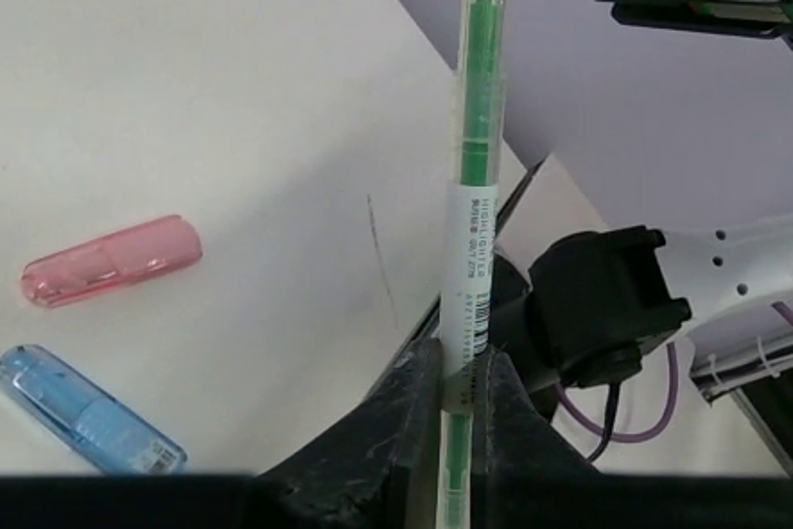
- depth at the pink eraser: 0.34 m.
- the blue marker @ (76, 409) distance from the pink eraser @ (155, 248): 0.09 m.
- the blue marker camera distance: 0.28 m.
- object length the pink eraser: 0.08 m.
